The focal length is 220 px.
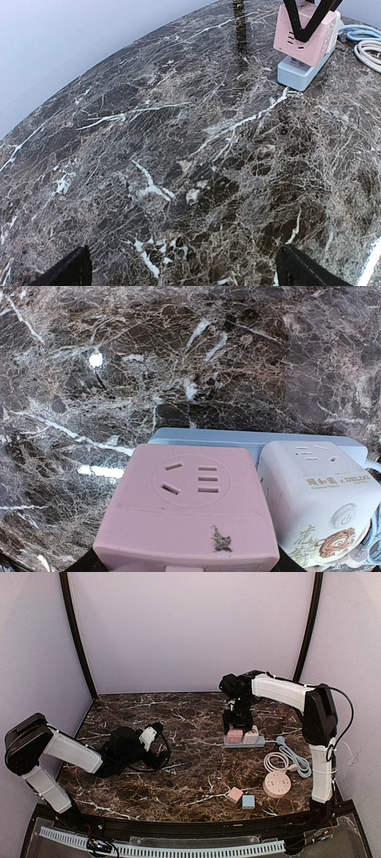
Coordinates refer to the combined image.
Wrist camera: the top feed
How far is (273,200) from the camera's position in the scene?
0.184 metres

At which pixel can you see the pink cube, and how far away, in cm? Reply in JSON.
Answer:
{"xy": [288, 36], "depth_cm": 22.5}

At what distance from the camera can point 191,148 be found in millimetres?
238

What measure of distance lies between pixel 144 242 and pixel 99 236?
0.157 ft

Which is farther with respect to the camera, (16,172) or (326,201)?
(16,172)

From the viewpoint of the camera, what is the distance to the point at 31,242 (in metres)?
0.189

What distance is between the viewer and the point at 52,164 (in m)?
0.263

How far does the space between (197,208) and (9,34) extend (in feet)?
1.469

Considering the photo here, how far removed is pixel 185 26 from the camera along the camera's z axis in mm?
480

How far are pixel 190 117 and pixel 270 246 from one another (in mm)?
172

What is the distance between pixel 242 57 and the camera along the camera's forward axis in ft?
1.124

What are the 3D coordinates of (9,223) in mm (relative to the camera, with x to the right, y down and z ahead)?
(-231, 105, 209)

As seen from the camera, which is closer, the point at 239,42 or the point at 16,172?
the point at 16,172

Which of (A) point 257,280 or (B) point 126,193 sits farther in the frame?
(B) point 126,193

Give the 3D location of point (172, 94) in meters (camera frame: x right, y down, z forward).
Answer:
(-0.025, -0.068, 0.307)

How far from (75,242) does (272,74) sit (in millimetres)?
326

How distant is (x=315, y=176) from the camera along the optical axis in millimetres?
188

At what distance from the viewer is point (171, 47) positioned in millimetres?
412
